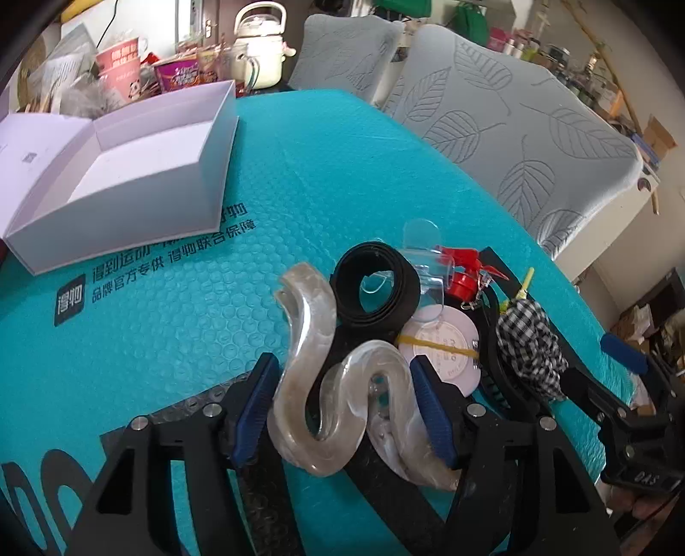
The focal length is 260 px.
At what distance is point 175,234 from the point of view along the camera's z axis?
0.508 feet

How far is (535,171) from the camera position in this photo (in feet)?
0.890

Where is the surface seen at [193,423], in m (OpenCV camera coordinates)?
(-0.046, 0.042, 0.065)

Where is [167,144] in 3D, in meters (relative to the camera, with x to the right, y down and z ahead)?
(-0.202, -0.169, 0.222)

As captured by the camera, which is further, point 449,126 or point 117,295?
point 449,126

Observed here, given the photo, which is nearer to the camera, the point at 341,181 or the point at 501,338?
the point at 501,338

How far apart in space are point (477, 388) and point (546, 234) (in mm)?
296

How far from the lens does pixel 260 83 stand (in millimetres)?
360

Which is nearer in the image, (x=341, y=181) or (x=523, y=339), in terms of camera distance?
(x=523, y=339)

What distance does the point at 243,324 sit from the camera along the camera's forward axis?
5.26 inches

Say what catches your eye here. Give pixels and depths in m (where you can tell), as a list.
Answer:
- black coiled band (377,291)
- round white disc (445,347): 0.128 m

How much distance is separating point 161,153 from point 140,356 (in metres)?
0.229

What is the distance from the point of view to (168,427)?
0.063 m

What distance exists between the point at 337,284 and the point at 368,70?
2.031 ft

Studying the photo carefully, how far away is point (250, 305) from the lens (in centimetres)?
14.0

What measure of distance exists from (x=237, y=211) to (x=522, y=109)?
1.385 feet

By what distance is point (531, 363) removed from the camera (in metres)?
0.108

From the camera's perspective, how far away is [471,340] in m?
0.133
